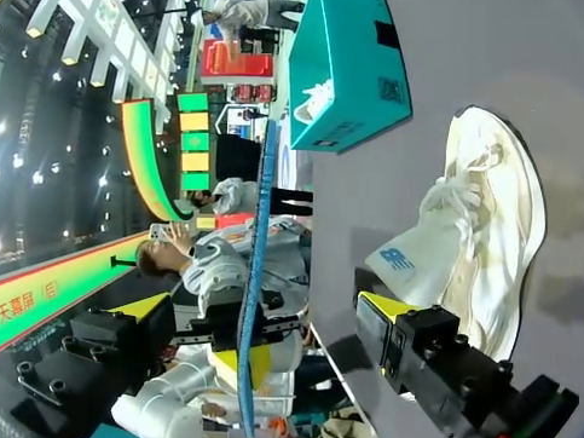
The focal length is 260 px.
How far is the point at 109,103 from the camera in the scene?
17.201 ft

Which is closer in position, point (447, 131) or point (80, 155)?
point (447, 131)

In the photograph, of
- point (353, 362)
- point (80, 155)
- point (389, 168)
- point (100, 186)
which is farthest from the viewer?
point (100, 186)

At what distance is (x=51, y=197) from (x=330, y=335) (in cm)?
605.5

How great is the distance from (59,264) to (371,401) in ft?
21.302

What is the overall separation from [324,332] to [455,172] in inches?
28.53

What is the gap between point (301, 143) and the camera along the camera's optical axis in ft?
1.971

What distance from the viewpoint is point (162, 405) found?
35.2 cm

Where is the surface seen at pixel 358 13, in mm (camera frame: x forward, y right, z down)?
(331, 128, -351)

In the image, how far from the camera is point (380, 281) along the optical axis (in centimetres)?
47.4

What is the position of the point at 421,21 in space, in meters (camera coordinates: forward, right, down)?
(0.273, 0.214, -0.300)

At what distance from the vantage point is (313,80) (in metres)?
0.654

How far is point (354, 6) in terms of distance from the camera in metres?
0.329

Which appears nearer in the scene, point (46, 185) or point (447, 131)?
point (447, 131)

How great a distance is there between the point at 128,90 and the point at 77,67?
8.014ft

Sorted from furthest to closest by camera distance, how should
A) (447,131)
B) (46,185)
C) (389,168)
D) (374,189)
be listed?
1. (46,185)
2. (374,189)
3. (389,168)
4. (447,131)

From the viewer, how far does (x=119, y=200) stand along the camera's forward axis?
6.569 meters

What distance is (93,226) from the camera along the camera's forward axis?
5.385 metres

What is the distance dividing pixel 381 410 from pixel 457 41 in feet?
2.069

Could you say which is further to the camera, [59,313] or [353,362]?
[59,313]

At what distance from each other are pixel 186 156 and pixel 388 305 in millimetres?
7658

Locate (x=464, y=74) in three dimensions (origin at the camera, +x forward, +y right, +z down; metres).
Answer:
(0.228, 0.222, -0.173)

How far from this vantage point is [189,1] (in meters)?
6.142
